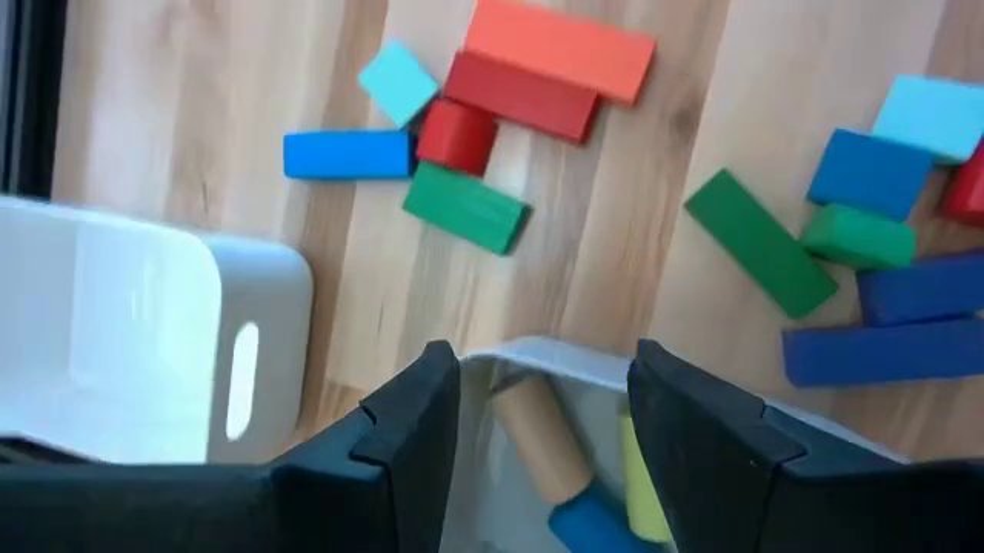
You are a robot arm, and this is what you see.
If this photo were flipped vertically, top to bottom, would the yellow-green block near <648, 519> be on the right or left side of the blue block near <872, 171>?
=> Left.
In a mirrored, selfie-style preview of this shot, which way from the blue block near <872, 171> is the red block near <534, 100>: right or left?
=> Right.
